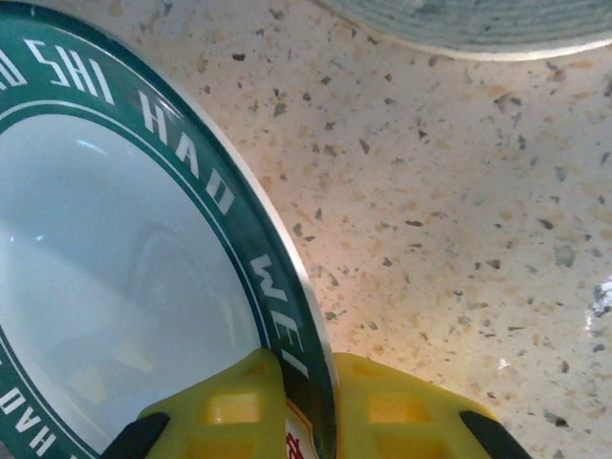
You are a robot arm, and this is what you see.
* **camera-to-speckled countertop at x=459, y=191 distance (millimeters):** 78
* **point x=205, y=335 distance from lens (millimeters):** 111
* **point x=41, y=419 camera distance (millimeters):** 150
